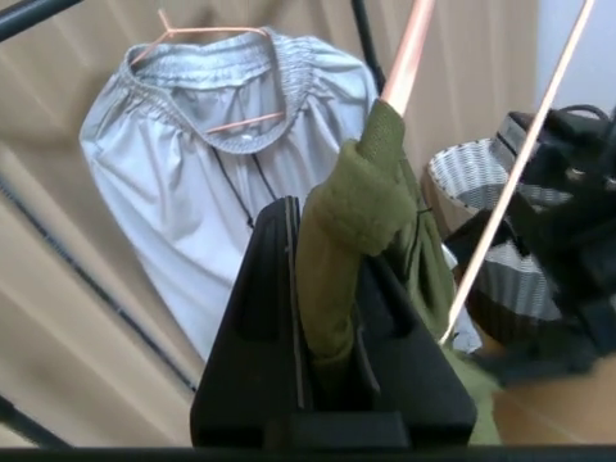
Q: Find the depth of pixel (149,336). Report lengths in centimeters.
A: 78.3 cm
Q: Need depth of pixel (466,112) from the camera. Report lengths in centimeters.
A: 122.4 cm
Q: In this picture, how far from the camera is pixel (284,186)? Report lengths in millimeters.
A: 609 mm
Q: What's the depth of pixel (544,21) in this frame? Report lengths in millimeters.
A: 1217 mm
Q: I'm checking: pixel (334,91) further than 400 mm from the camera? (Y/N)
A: Y
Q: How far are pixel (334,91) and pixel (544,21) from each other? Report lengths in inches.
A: 40.5 in
